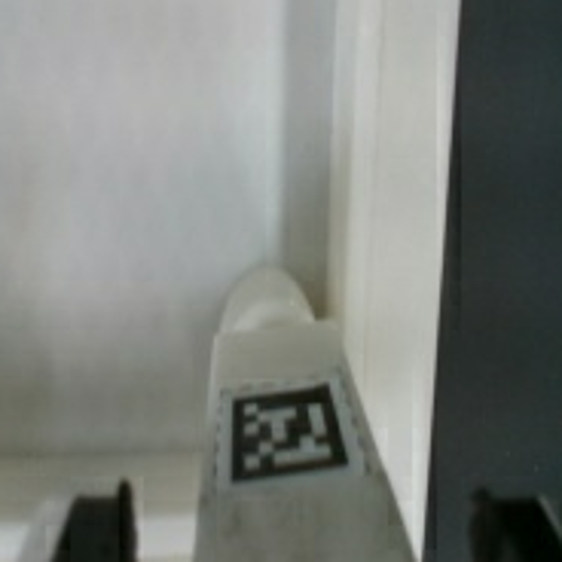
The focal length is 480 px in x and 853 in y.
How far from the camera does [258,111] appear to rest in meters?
0.149

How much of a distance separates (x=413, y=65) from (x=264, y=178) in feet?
0.162

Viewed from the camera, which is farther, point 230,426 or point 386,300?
point 386,300

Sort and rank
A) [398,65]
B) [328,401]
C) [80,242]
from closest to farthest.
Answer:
[328,401]
[398,65]
[80,242]

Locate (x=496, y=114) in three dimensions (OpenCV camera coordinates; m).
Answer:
(0.071, -0.031, 0.162)

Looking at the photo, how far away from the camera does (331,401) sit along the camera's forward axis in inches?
3.81

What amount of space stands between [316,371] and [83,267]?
0.083 metres

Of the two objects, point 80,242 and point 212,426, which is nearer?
point 212,426

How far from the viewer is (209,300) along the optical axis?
156 mm

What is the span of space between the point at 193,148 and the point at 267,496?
8.5 cm

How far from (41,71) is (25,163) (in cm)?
1.6

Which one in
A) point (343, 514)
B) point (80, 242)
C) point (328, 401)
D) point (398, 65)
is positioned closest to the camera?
point (343, 514)

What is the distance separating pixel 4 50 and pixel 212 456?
10.1cm

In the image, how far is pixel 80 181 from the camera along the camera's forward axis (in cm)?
14.6

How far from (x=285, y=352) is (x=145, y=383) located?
6.6cm

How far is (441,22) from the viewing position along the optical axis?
0.126 meters

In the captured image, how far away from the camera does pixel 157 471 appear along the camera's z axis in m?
0.153

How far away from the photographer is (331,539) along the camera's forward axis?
0.072m

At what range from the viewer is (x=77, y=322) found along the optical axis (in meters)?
0.152

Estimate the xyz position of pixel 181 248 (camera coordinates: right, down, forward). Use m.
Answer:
(-0.032, -0.006, 0.152)

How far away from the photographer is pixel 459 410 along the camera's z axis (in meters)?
0.176

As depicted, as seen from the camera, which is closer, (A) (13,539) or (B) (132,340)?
(A) (13,539)

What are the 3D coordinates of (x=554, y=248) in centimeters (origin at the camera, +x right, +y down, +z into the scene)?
(9.6, -0.6, 17.2)
